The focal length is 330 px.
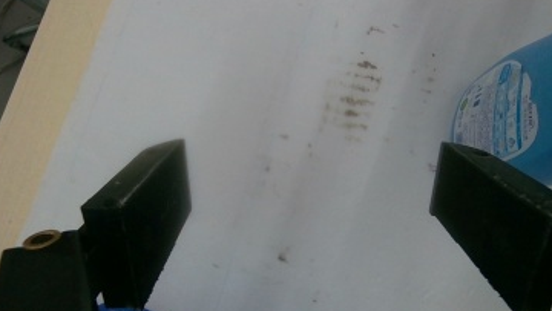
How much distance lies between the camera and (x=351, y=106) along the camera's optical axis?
0.940 feet

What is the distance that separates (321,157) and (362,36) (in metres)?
0.12

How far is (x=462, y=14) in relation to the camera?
282 mm

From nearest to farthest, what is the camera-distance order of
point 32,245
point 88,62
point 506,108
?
point 32,245, point 506,108, point 88,62

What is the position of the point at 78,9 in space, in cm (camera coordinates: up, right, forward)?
(16.1, -21.8, 36.4)

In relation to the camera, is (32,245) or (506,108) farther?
(506,108)

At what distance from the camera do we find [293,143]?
0.950ft

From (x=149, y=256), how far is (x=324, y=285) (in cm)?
22.0

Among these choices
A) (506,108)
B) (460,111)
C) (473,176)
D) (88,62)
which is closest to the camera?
(473,176)

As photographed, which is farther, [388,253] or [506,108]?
[388,253]

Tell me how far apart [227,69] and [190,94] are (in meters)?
0.04

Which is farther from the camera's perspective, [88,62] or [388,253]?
[88,62]

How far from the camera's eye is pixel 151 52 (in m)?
0.32

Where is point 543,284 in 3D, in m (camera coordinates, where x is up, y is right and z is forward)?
(-0.026, 0.055, 0.068)

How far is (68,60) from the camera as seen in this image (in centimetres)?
35.5

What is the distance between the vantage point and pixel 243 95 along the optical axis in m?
0.30

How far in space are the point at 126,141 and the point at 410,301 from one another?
28.2 cm

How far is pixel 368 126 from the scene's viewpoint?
0.28 m

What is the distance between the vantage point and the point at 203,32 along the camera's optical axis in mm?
317

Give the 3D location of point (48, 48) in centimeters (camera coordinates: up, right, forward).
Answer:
(11.9, -25.1, 36.4)

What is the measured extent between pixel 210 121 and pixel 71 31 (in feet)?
0.67

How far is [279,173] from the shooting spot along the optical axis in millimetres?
288

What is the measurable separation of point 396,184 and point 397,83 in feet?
0.28
